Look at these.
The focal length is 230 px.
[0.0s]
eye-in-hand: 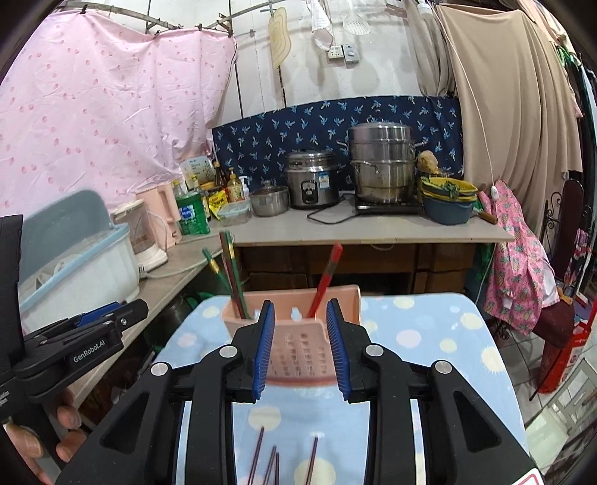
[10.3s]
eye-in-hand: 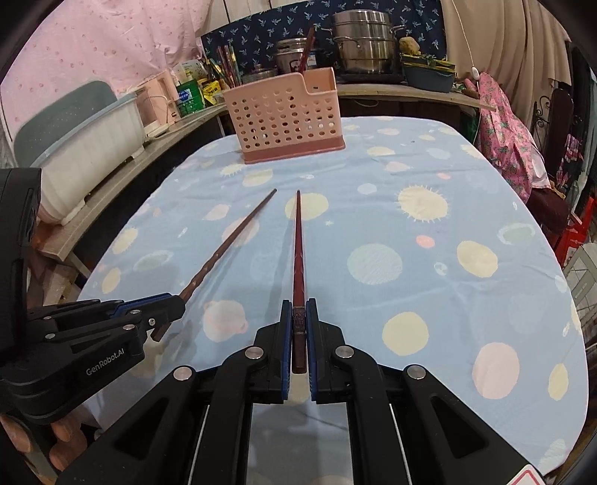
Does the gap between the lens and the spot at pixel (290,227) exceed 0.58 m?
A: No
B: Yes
A: No
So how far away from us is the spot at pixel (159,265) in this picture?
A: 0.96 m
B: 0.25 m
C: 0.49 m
B: 0.25 m
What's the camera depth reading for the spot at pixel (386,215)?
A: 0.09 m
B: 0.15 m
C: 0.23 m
C: 0.23 m
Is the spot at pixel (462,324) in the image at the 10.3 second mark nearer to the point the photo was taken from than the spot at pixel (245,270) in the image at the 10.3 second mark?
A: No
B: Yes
B: Yes
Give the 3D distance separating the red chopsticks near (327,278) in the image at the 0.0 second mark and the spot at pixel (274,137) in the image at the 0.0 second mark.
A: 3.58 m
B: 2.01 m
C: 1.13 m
C: 1.13 m
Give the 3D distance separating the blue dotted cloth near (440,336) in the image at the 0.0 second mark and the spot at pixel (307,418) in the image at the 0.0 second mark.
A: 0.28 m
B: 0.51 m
A: 0.28 m
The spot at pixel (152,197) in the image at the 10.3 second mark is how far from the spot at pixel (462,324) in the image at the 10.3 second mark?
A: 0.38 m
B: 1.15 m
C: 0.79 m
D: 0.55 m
D: 0.55 m
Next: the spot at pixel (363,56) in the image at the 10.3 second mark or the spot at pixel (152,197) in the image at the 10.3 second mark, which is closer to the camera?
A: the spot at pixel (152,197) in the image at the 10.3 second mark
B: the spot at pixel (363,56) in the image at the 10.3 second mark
A: the spot at pixel (152,197) in the image at the 10.3 second mark
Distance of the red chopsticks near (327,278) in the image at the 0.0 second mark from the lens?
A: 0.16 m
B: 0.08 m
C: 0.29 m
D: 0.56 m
C: 0.29 m
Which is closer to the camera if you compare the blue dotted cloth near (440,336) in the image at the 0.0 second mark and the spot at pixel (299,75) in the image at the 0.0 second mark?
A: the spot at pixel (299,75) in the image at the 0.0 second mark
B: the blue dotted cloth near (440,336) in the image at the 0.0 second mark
B: the blue dotted cloth near (440,336) in the image at the 0.0 second mark
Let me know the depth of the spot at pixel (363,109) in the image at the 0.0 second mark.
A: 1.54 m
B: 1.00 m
B: 1.00 m
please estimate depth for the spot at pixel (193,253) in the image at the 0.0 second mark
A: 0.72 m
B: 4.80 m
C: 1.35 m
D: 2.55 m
A: 0.72 m
